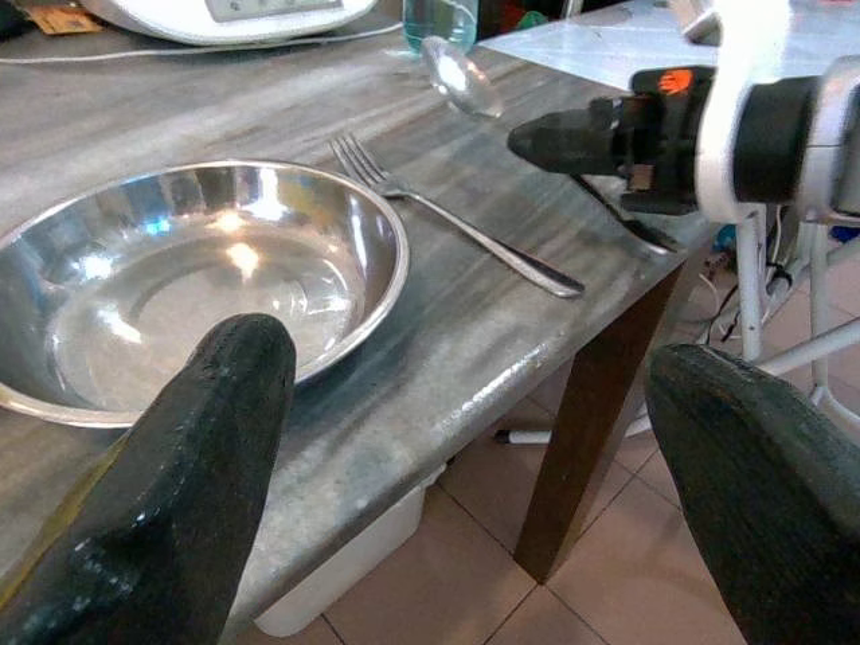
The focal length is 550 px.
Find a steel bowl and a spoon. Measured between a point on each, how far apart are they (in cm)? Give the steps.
Steel bowl: at (117, 278), depth ≈ 23.3 cm
Spoon: at (461, 81), depth ≈ 30.5 cm
Offset in the image plane ≈ 19.1 cm
Depth offset = 30.5 - 23.3 = 7.2 cm
Total distance = sqrt(offset in the image plane^2 + depth offset^2) = sqrt(19.1^2 + 7.2^2) = 20.4 cm
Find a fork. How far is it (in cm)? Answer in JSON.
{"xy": [359, 164], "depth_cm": 33.5}
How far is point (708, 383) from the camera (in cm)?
8.2
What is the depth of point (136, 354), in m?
0.21
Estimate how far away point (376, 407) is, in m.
0.20
